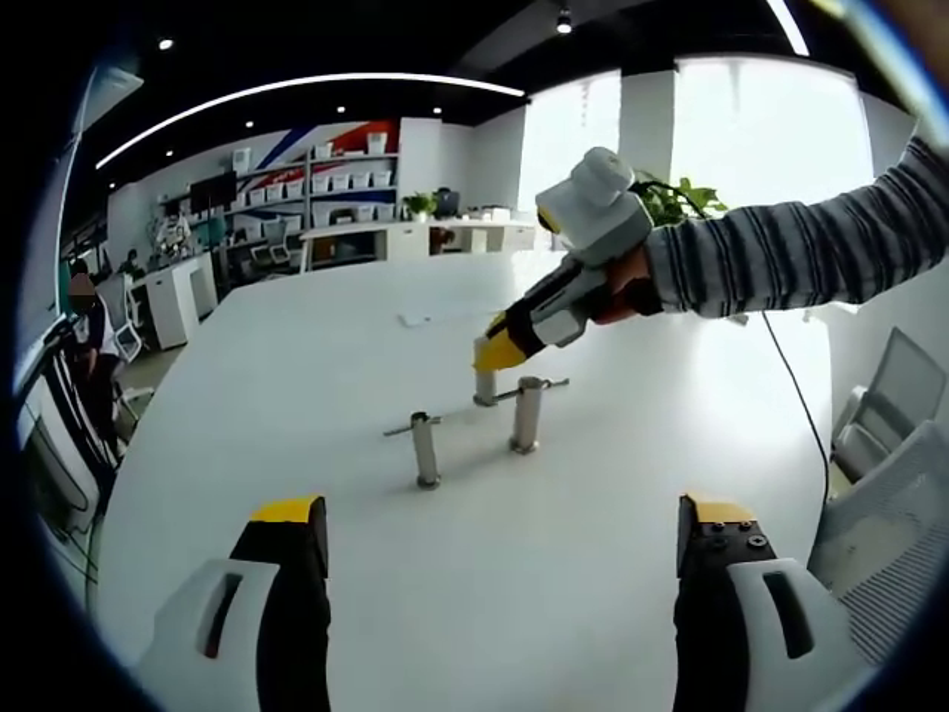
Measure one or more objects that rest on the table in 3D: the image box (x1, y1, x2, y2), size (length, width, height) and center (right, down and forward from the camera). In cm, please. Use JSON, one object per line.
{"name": "metal cylinder", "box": [411, 411, 440, 490], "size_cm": [1.7, 0.9, 6.3], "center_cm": [-3.5, 6.8, 20.7]}

